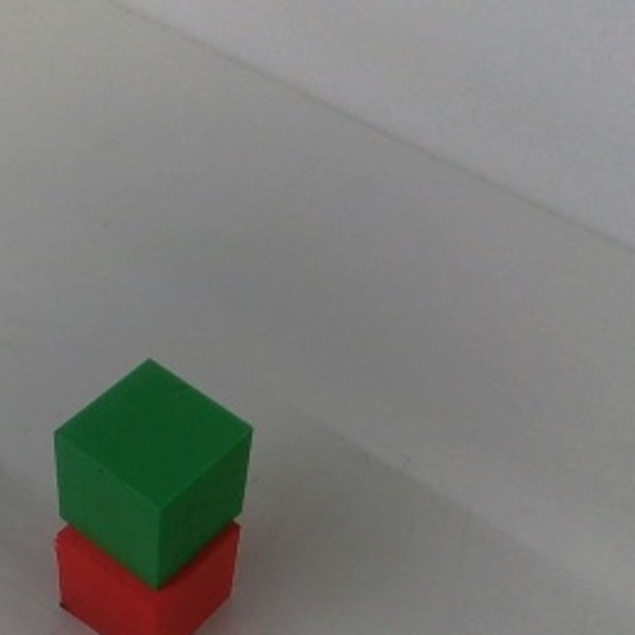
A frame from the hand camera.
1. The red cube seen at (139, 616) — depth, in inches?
16.2
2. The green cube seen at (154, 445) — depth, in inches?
14.6
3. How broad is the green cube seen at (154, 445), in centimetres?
6.7
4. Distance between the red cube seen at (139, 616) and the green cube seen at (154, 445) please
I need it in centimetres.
7.5
